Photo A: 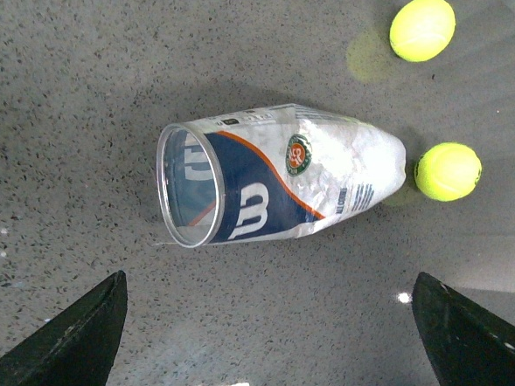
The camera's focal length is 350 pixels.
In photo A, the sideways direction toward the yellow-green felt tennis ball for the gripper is right.
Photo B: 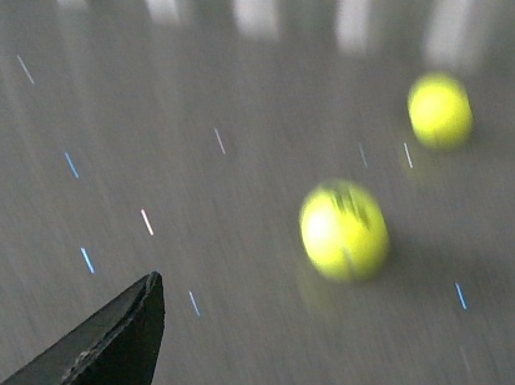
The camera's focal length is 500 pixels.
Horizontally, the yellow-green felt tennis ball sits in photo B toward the right.
